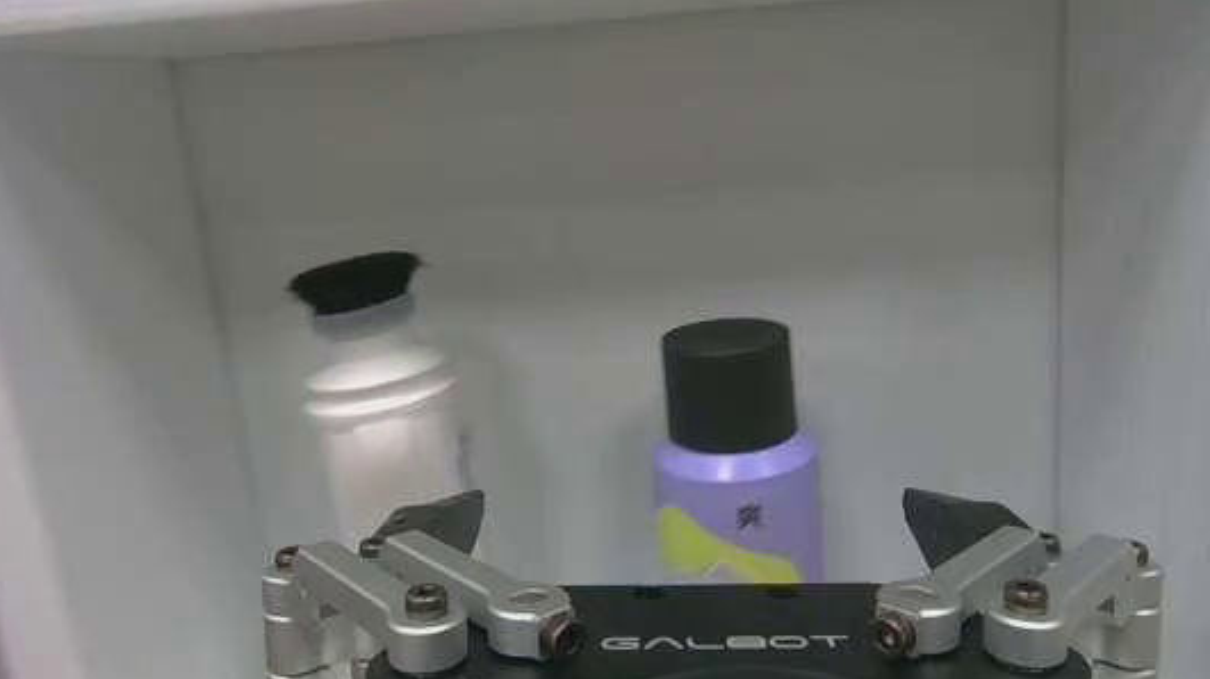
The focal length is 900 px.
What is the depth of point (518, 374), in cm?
28.6
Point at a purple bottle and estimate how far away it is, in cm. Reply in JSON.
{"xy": [739, 504], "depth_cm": 21.8}
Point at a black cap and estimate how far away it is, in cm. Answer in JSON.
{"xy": [728, 367], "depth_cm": 21.4}
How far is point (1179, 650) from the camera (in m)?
0.22
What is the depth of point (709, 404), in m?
0.22
